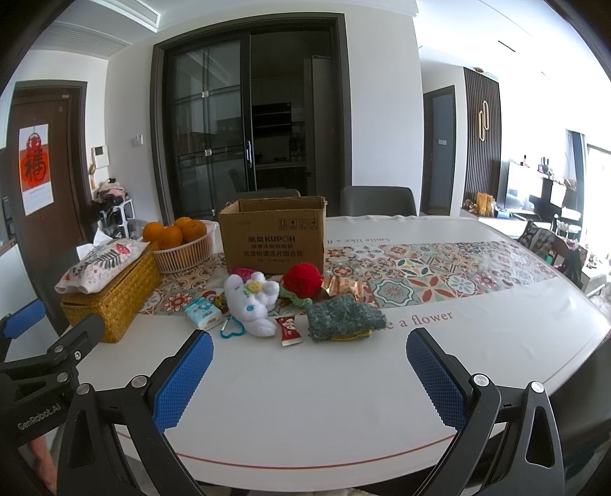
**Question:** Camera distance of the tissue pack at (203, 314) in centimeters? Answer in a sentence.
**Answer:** The tissue pack at (203, 314) lies at roughly 37.7cm from the camera.

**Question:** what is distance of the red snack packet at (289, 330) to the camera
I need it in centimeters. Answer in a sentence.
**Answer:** From the lens, the red snack packet at (289, 330) is about 35.6cm away.

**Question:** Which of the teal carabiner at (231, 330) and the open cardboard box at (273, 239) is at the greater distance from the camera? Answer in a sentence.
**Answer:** In this photo, of the teal carabiner at (231, 330) and the open cardboard box at (273, 239), the more distant one is the open cardboard box.

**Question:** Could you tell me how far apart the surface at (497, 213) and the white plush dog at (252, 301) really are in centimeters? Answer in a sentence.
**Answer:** Measured point to point, the surface at (497, 213) and the white plush dog at (252, 301) are 317.4cm apart.

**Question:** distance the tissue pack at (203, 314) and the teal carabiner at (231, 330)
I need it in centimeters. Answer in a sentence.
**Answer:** Measured point to point, the tissue pack at (203, 314) and the teal carabiner at (231, 330) are 5.8cm apart.

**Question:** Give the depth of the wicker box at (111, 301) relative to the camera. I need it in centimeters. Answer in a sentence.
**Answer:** From the viewpoint of this photo, the wicker box at (111, 301) is 32.4cm away.

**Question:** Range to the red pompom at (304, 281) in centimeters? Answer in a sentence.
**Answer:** The red pompom at (304, 281) lies at roughly 41.9cm from the camera.

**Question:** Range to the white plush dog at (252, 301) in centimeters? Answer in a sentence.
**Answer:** The range from the camera to the white plush dog at (252, 301) is 37.6cm.

